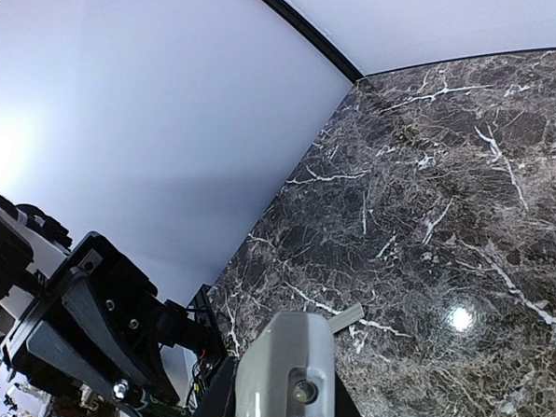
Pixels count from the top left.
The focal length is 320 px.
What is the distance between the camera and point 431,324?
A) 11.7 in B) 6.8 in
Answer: A
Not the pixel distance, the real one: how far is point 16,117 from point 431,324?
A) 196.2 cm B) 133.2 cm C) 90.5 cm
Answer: C
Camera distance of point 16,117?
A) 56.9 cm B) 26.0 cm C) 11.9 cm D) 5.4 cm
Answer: A
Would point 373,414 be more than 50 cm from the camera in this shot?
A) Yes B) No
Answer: B
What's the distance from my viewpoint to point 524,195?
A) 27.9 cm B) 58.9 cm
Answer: A
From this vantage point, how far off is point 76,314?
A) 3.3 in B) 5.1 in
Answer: B
